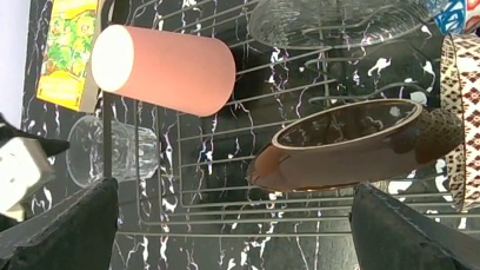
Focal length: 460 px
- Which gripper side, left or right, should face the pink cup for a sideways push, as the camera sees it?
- left
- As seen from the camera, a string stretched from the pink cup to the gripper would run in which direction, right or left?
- right
